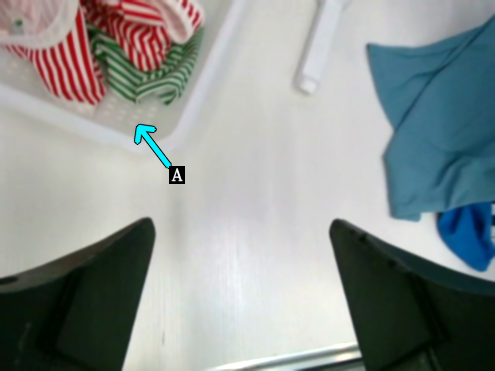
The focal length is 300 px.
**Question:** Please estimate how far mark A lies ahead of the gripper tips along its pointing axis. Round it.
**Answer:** roughly 0.21 meters

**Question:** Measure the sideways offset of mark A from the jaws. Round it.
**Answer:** 0.13 meters left

